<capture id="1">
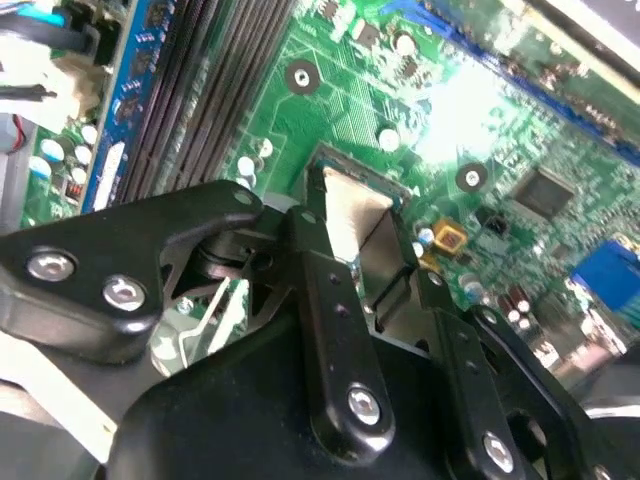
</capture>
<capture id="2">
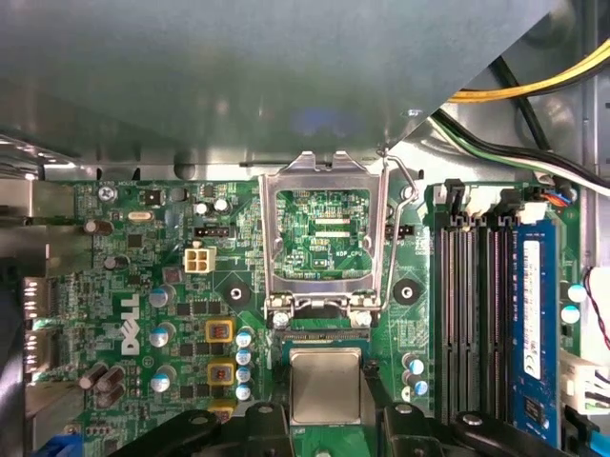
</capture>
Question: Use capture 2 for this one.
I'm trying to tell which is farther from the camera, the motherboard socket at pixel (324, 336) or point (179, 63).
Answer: the motherboard socket at pixel (324, 336)

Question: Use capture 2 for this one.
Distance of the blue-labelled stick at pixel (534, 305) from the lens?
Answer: about 14.7 centimetres

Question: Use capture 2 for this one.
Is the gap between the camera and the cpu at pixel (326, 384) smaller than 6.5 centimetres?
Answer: no

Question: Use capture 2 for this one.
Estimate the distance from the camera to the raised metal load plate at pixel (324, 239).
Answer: about 16.7 centimetres

